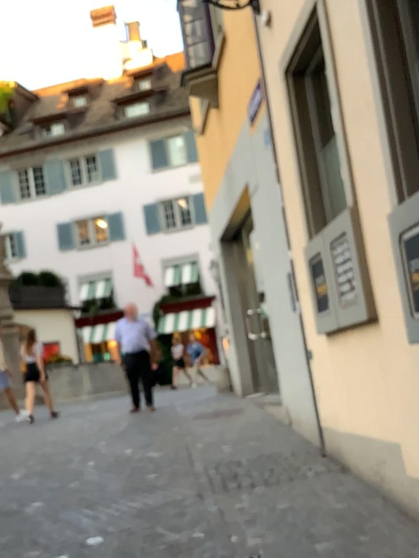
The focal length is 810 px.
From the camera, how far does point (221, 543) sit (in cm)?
479

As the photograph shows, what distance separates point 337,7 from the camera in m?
4.81

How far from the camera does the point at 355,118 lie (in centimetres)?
475

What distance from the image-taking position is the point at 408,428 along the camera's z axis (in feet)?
15.2

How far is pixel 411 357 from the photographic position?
14.5 feet

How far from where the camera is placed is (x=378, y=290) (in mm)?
4802

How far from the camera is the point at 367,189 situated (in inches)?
187
